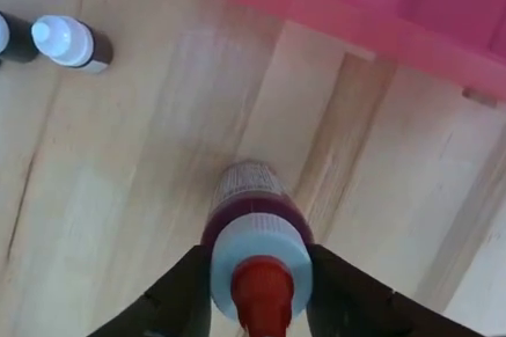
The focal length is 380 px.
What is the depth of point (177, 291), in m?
0.076
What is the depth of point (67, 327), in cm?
20.7
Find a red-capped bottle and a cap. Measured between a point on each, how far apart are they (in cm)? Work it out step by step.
Red-capped bottle: at (257, 234), depth ~ 9.2 cm
Cap: at (262, 286), depth ~ 8.3 cm
Gap in the image plane ~ 1.1 cm
Depth gap = 9.2 - 8.3 = 0.9 cm
Total distance = sqrt(gap in the image plane**2 + depth gap**2) = sqrt(1.1**2 + 0.9**2) = 1.4 cm
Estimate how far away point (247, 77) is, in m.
0.172
